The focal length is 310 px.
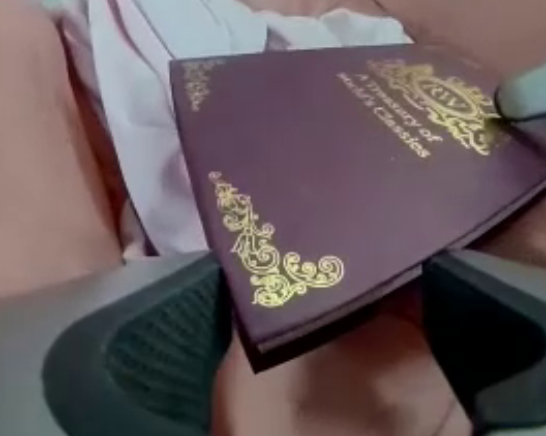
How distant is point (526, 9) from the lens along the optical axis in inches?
7.12

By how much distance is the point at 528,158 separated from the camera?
0.118 m

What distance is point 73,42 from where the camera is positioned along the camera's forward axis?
0.230 m

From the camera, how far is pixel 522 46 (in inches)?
7.91
